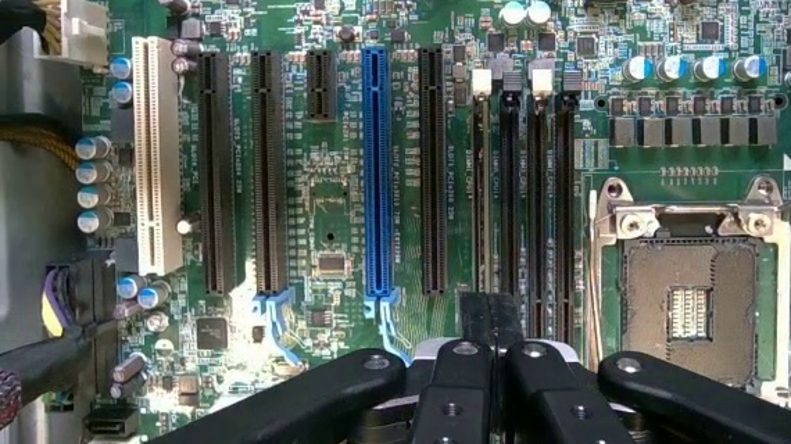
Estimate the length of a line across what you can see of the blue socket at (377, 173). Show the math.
True span ≈ 9.0 cm
Edge pixels: (375, 46), (380, 298)
Span in the image = √((380 - 375)² + (298 - 46)²) = 252 px
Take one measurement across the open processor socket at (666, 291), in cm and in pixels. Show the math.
True span ≈ 7.5 cm
Edge pixels: (590, 292), (790, 290)
Span in the image = √((790 - 590)² + (292 - 290)²) = 200 px
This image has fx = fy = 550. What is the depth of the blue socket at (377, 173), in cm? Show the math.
Depth = focal length · true span / span in the image = 550 · 9.0 / 252 = 19.6 cm
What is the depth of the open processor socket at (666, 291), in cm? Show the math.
Depth = focal length · true span / span in the image = 550 · 7.5 / 200 = 20.6 cm
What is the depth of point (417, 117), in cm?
20.3
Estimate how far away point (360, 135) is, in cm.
20.4
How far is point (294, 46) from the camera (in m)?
0.203
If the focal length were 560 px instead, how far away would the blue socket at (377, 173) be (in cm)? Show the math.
Depth = focal length · true span / span in the image = 560 · 9.0 / 252 = 20.0 cm
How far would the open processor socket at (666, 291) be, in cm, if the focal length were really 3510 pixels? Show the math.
Depth = focal length · true span / span in the image = 3510 · 7.5 / 200 = 131.6 cm
